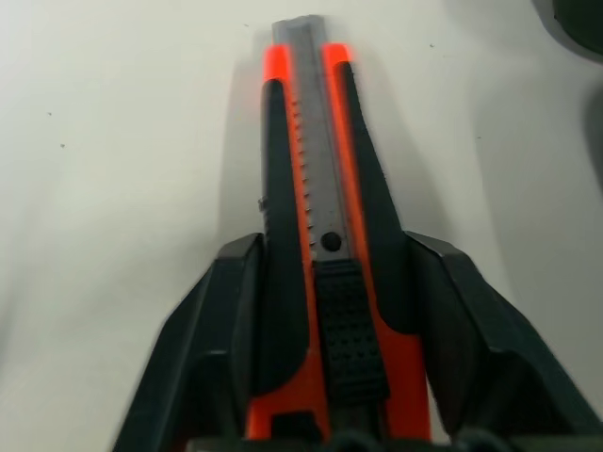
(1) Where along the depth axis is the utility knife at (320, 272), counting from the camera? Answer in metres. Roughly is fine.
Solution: 0.09
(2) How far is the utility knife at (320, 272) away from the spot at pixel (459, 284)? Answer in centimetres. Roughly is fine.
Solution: 3
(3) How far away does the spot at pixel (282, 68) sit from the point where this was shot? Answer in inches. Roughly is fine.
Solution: 5
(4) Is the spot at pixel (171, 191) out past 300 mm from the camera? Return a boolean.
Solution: False
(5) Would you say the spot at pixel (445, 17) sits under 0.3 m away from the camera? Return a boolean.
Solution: True
